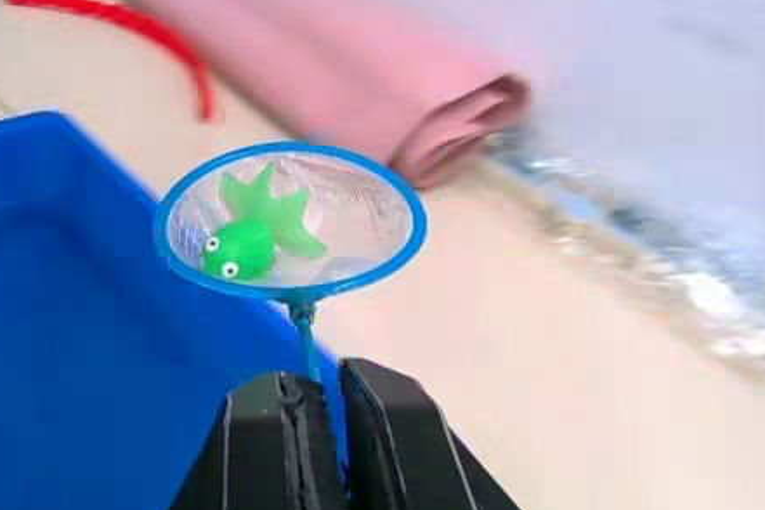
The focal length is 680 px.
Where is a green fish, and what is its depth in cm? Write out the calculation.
Pixel: (240, 252)
Opposite edges: (211, 236), (306, 205)
Span in pixels = sqrt((306 - 211)**2 + (236 - 205)**2) = 100 px
Actual span ~ 2.7 cm
Depth = focal length * actual span / span in pixels = 680 * 2.7 / 100 = 18.4 cm
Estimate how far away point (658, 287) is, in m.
0.575
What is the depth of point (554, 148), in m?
0.673
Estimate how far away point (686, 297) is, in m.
0.566
